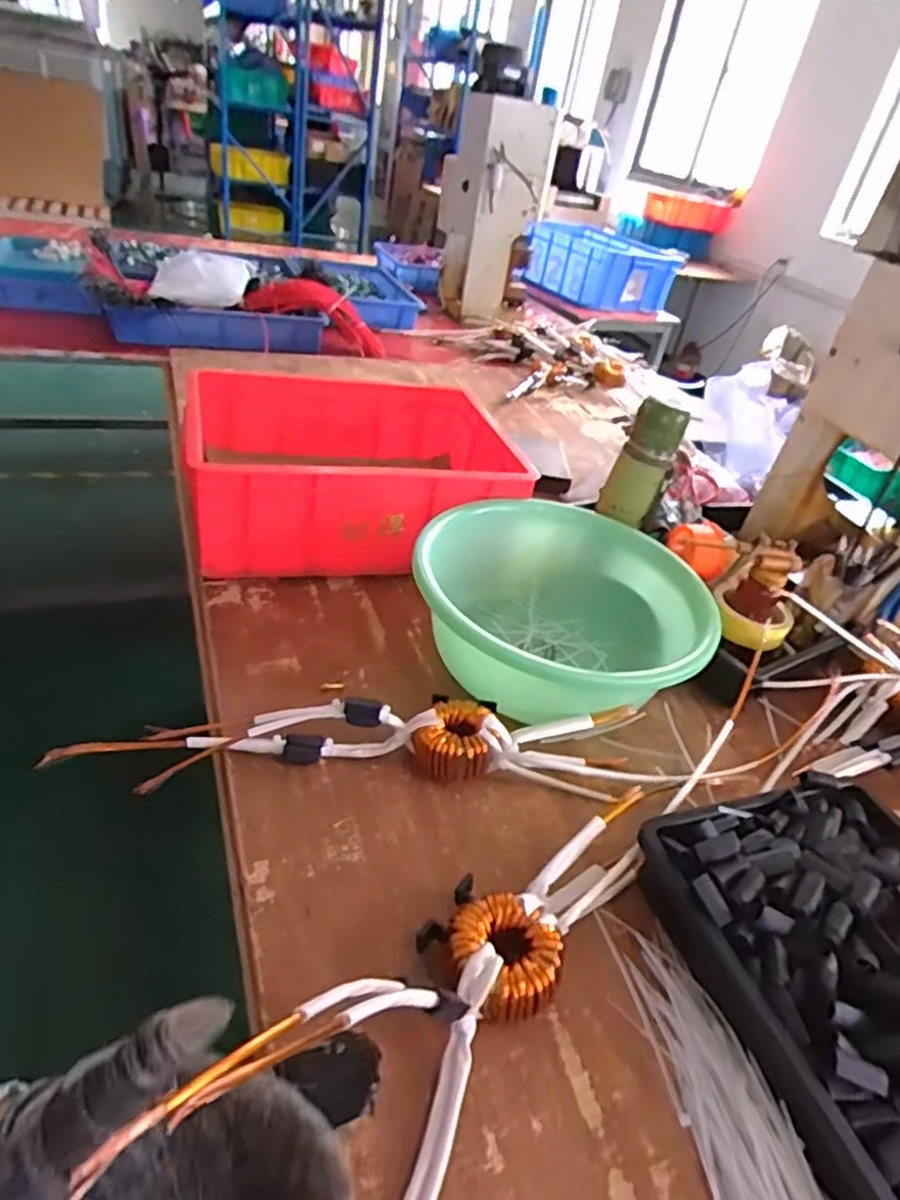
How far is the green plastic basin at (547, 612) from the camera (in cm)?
73.1
